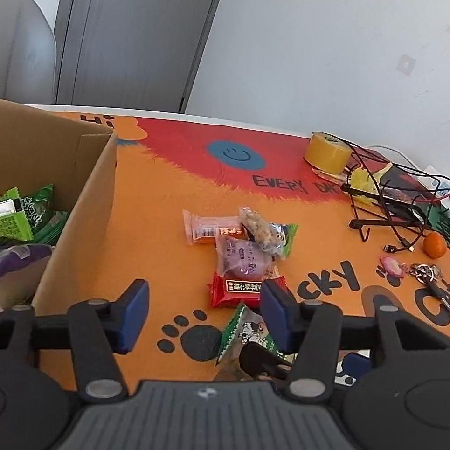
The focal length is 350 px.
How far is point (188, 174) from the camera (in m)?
0.442
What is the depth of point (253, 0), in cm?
145.0
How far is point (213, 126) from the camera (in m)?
0.605
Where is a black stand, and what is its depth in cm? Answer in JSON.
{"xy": [391, 199], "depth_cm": 55.0}
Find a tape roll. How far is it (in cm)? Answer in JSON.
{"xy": [326, 151], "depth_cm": 57.2}
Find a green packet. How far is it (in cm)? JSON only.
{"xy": [18, 218], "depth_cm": 22.3}
